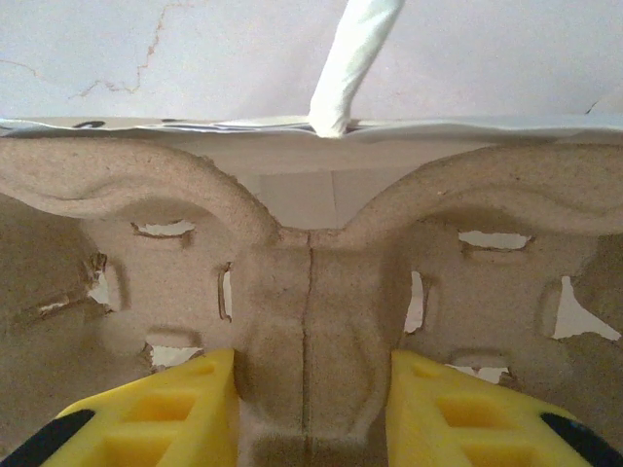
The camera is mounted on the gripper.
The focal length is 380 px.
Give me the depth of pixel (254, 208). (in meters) 0.080 meters
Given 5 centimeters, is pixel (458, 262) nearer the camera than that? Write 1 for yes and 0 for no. 0
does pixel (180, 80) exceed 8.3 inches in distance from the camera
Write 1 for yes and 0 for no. 1
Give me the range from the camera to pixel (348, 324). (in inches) 3.3 inches
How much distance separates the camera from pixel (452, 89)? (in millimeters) 292 millimeters
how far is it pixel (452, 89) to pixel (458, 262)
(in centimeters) 23.7 centimeters
